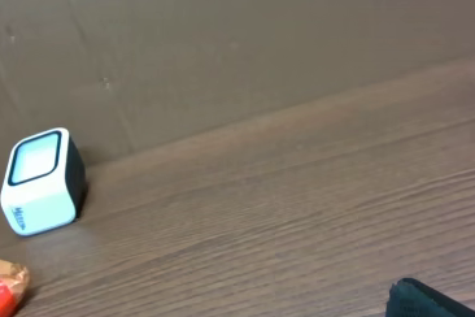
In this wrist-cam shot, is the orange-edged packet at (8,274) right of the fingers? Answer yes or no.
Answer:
no
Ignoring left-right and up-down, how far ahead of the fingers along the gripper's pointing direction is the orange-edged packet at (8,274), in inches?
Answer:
About 10.5 in, forward only.
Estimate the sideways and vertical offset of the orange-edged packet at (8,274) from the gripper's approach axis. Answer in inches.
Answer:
Shift 7.5 in left and 9.2 in down.
